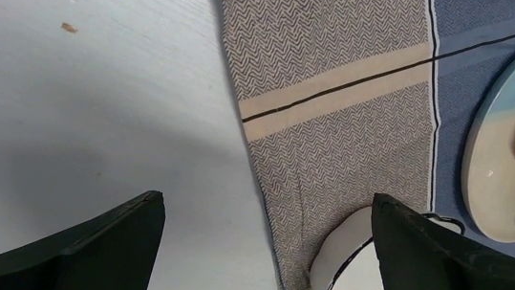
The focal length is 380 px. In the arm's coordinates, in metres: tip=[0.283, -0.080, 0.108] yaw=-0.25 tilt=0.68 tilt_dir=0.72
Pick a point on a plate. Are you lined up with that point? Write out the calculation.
Plate: at (502, 183)
Going straight down, the gripper lands at: (208, 138)
Offset right in the image ≈ 0.264 m
Offset up in the image ≈ -0.070 m
Image right, in the arm's axes = (cos(yaw), sin(yaw)) = (cos(-0.25), sin(-0.25)) = (0.969, -0.247)
Image up, in the arm's axes = (-sin(yaw), cos(yaw)) = (0.247, 0.969)
Move = offset right · image right + offset up · image up = 0.264 · (0.969, -0.247) + (-0.070) · (0.247, 0.969) = (0.239, -0.133) m
Goal = tip + move = (0.283, -0.080) + (0.239, -0.133) = (0.522, -0.213) m
Length of the move = √(0.239² + (-0.133)²) = 0.274 m
Lined up (within 0.02 m)? 0.274 ≥ 0.02, so no
